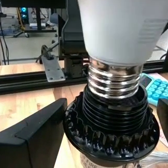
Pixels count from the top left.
How far is it from the fingertips to the black ribbed plastic socket located at (111, 121) in cm?
3.1 cm
